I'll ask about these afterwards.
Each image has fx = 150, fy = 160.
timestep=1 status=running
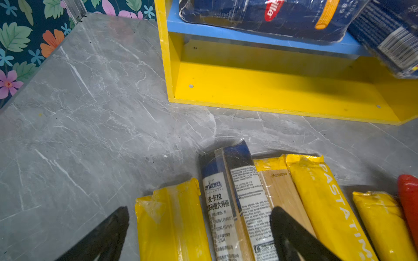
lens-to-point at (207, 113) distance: 29.6 centimeters.
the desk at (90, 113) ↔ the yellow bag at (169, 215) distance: 23.1 centimeters.
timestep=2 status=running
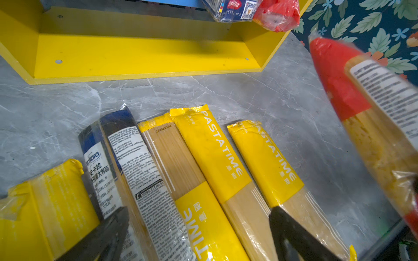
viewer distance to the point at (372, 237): 27.6 centimeters.
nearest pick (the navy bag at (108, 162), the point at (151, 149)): The navy bag at (108, 162).
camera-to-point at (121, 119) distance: 21.1 centimeters.
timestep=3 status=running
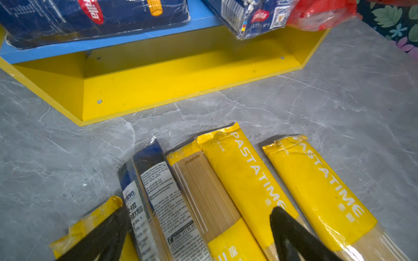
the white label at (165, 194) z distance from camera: 19.1 centimeters.
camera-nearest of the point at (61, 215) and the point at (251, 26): The point at (251, 26).
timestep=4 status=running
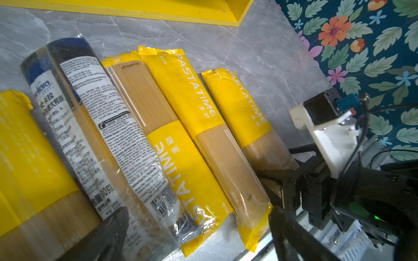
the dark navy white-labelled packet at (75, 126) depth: 15.4 centimeters.
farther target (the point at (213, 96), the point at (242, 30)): The point at (242, 30).
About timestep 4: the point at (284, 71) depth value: 42.5 centimeters.
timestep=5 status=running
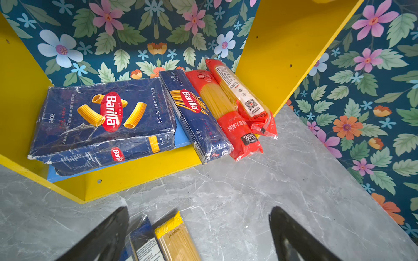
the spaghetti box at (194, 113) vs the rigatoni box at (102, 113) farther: The spaghetti box.
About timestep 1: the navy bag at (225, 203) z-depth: 18.8 centimeters.
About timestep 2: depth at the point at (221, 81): 36.6 centimeters.
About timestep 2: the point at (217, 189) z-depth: 20.8 centimeters.
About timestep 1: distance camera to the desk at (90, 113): 27.4 centimeters.
